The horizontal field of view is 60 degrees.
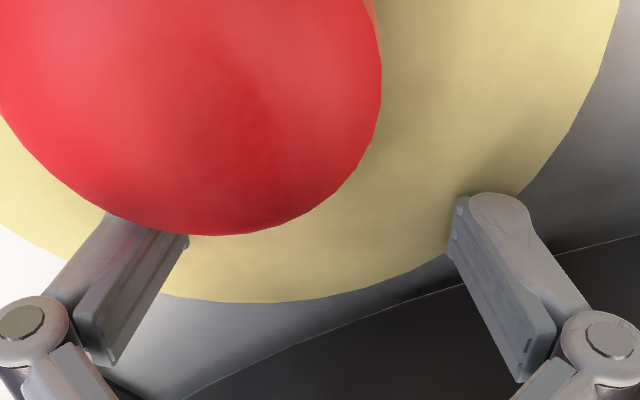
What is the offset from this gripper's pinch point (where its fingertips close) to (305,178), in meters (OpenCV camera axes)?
(-0.002, -0.006, -0.035)

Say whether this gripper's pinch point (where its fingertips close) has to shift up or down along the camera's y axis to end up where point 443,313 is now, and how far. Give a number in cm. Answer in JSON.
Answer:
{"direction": "down", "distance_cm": 2.6}

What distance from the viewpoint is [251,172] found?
8.4cm

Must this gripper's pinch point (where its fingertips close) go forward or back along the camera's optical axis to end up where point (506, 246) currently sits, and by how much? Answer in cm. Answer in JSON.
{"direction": "back", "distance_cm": 2.0}

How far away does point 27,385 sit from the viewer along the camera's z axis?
84mm

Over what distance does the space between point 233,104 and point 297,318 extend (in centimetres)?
11.0

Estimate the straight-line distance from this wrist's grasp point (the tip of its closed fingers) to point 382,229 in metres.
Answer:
0.01

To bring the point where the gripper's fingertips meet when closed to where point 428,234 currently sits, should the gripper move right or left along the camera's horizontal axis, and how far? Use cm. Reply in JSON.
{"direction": "right", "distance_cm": 2.4}

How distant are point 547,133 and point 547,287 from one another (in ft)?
0.10

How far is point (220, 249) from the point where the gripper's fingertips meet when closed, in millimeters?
25

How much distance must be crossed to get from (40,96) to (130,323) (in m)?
0.04

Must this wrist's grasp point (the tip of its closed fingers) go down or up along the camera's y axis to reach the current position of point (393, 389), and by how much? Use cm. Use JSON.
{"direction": "down", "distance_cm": 4.2}

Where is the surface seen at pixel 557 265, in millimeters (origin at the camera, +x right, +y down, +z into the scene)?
(42, 11, 98)

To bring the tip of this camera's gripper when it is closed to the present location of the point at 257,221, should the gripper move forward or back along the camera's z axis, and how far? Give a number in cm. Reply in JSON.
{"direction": "back", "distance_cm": 2.9}

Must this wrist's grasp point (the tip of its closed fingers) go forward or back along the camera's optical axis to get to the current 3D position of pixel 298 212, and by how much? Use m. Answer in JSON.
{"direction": "back", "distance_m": 0.026}

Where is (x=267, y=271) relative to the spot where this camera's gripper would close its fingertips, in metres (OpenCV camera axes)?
(-0.012, 0.014, 0.011)

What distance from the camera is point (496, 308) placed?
0.329 feet

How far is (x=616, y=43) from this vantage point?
113mm

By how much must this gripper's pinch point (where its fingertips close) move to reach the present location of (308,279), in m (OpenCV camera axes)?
(-0.003, 0.016, 0.012)

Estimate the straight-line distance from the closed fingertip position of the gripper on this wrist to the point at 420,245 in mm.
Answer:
24
